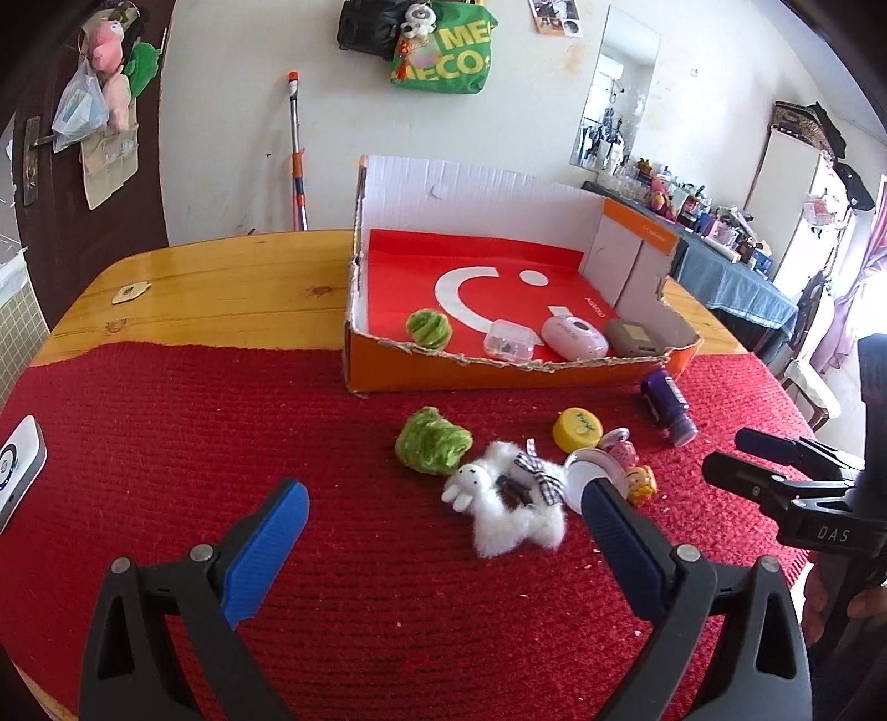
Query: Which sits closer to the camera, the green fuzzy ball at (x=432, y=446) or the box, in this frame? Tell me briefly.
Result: The nearer one is the green fuzzy ball.
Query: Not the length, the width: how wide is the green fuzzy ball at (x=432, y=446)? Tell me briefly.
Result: 1.2 in
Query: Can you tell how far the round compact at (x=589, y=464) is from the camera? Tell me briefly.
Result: It's 7.2 in away.
